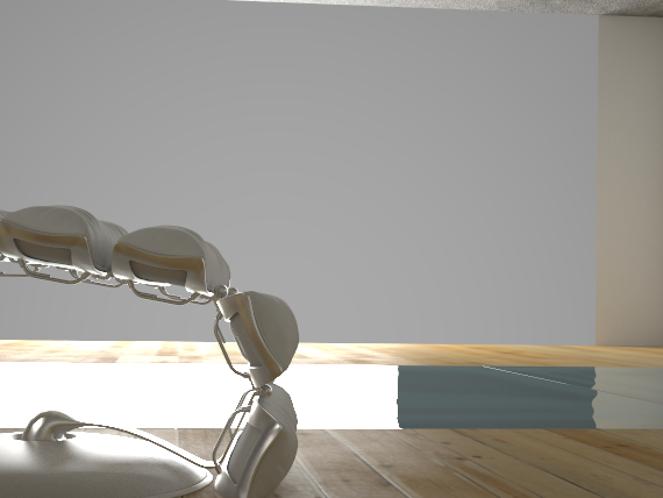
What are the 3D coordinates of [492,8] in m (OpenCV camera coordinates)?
(1.17, -1.74, 7.68)

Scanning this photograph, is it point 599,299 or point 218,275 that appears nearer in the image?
point 218,275

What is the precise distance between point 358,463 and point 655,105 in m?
6.65

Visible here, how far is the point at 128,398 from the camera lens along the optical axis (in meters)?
2.97

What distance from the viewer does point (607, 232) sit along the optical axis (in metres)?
7.77

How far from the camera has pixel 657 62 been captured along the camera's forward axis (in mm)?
7897

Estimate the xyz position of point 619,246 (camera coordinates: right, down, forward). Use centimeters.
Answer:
(213, -2, 778)

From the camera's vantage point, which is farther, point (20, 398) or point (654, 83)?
point (654, 83)

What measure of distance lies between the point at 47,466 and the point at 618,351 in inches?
225

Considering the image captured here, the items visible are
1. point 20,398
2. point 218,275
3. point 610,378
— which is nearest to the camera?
point 218,275

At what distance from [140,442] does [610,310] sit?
652 cm

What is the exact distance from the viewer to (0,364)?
4.40 metres

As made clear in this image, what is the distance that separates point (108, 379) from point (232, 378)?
0.46m

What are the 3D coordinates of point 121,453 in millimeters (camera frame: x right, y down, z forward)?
(-321, 312, 1549)

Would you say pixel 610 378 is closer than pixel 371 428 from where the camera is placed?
No

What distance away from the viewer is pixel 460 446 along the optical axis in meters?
2.09

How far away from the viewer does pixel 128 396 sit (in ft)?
9.98

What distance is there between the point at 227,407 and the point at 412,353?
3.43 metres

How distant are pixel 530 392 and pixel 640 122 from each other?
4927mm

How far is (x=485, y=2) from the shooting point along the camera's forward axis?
753 cm

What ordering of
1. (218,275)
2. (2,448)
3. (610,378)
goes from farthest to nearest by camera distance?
(610,378)
(218,275)
(2,448)

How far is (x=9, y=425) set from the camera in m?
2.28

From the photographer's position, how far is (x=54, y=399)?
2894 millimetres
